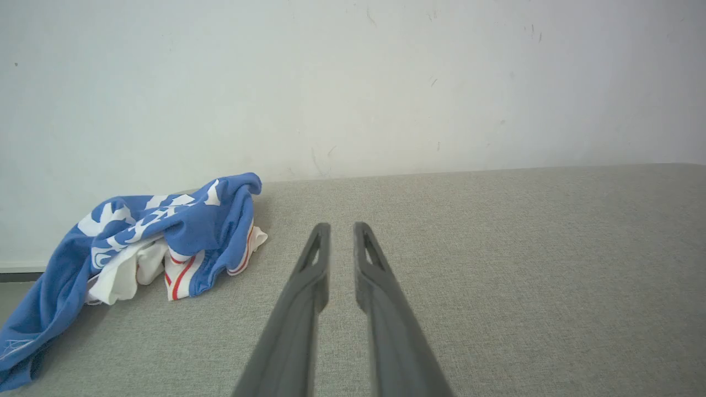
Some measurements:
The garment near (149,242) — depth? No need to be exact. Write numbers in words. Answer: Ten inches
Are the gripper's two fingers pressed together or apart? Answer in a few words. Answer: Slightly apart, partly open
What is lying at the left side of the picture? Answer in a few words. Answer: A crumpled blue and white cloth
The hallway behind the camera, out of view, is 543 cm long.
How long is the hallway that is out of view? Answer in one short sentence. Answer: The hallway is 543 cm long.
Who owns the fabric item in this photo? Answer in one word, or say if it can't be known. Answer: Unknown
